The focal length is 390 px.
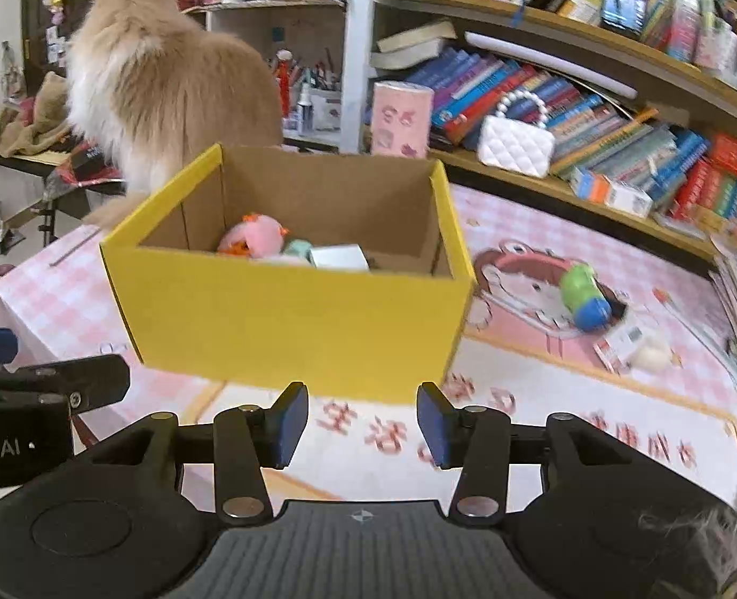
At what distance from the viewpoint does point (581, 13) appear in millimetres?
474

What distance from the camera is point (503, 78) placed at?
61.2 cm

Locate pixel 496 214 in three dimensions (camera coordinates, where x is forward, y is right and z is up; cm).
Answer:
(58.9, 19.9, 13.2)

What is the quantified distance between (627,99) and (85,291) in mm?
881

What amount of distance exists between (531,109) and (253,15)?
2.490ft

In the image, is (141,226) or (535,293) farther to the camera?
(535,293)

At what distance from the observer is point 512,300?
419mm

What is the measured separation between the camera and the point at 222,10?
0.732 meters

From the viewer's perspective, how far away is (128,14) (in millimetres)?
341

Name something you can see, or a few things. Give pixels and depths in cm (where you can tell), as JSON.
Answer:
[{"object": "yellow box", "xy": [294, 326], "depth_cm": 25.2}, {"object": "small white box", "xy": [339, 257]}, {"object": "pink table cloth", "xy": [534, 396], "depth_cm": 31.5}, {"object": "pink plush toy", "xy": [256, 236], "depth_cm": 38.2}]

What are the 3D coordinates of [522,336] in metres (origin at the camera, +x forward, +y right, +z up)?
(0.374, 0.152, -0.037)

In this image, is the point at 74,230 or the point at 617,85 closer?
the point at 74,230

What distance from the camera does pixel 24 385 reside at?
0.079 meters

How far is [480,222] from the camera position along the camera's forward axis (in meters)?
0.562

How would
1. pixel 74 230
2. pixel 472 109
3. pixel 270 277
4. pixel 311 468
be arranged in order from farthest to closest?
pixel 472 109
pixel 74 230
pixel 311 468
pixel 270 277

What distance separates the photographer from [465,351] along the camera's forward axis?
1.154 feet

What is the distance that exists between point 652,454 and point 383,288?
284 mm

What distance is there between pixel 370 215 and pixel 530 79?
0.448 meters
